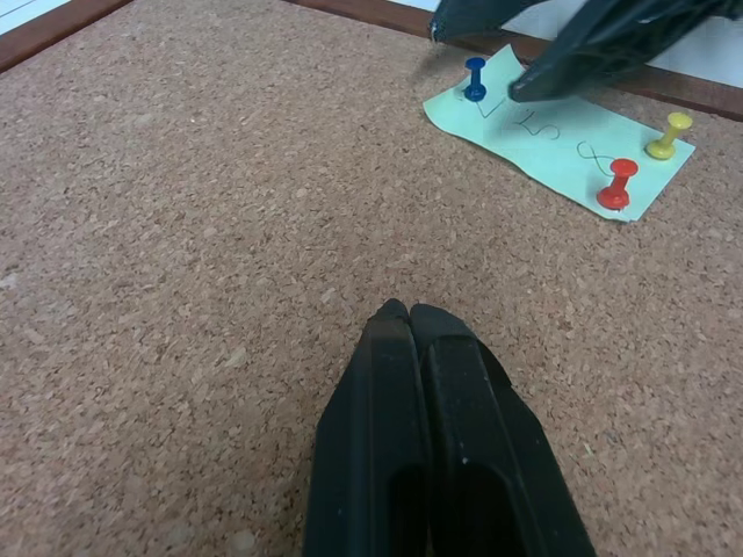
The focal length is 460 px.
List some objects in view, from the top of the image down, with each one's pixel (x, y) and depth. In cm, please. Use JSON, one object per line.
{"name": "blue push pin", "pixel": [475, 92], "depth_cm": 15.7}
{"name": "green paper note", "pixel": [569, 146], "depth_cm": 14.6}
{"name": "yellow push pin", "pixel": [662, 149], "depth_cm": 14.2}
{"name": "red push pin", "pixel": [615, 197], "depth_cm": 12.8}

